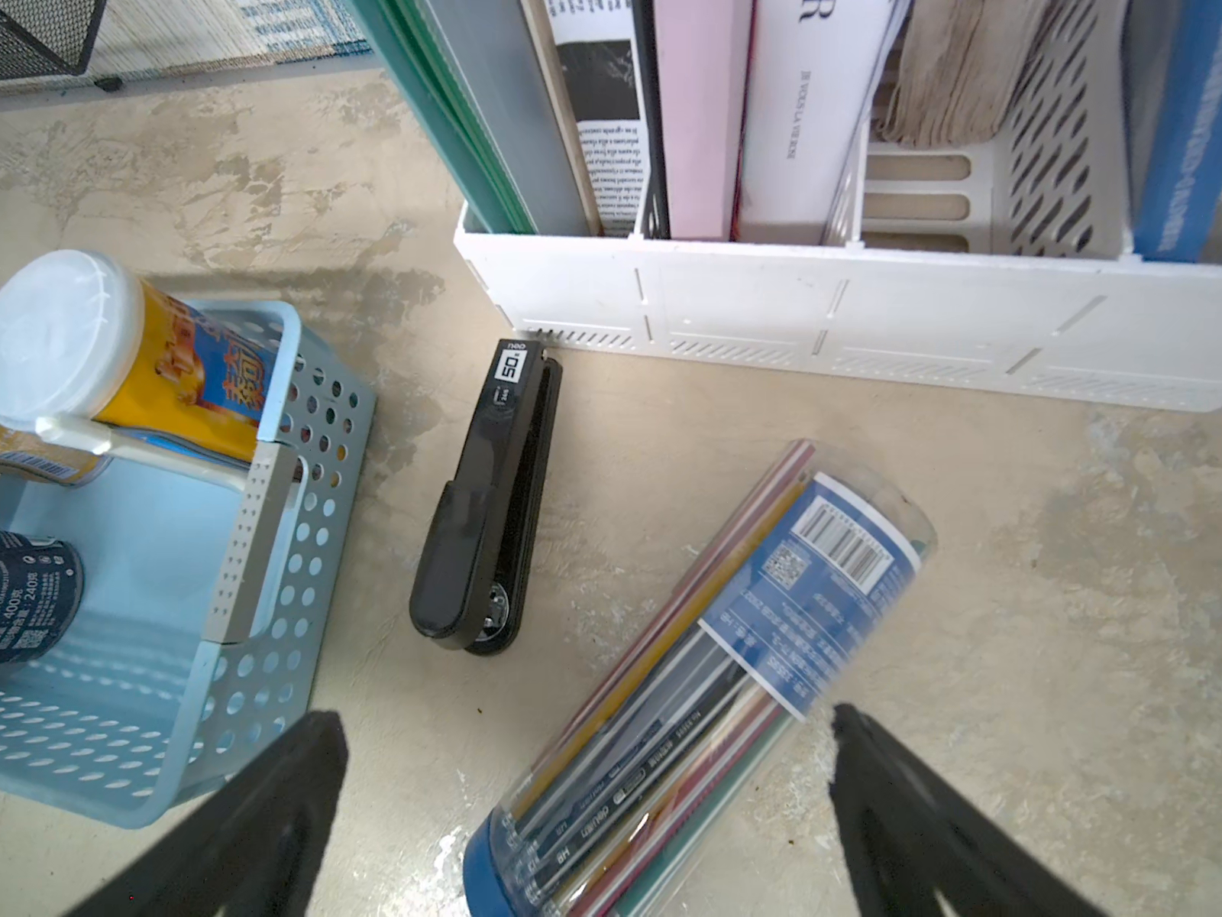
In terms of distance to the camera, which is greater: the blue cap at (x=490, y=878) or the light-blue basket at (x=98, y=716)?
The light-blue basket

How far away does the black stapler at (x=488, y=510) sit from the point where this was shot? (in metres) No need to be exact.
Roughly 0.23 metres

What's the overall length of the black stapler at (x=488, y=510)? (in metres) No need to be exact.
Roughly 0.14 metres

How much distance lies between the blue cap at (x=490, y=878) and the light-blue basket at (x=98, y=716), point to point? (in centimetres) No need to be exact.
Roughly 26 centimetres

